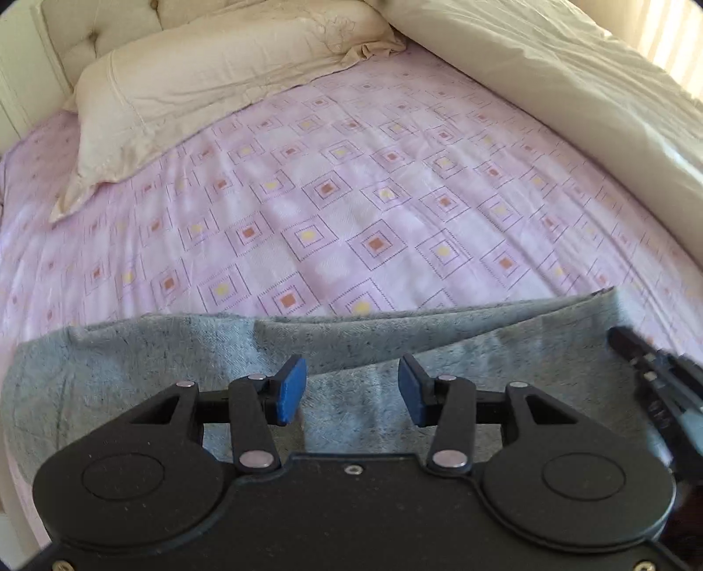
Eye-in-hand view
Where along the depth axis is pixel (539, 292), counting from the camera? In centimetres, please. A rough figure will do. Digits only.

24

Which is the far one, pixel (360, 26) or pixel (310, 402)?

pixel (360, 26)

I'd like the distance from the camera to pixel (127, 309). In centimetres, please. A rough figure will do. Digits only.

24

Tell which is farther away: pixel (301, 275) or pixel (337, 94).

pixel (337, 94)

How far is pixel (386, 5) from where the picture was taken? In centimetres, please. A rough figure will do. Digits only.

42

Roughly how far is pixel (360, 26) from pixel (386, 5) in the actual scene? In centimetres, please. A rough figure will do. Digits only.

7

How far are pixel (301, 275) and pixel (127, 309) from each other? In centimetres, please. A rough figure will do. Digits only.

16

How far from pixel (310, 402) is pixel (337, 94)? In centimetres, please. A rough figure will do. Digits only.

40

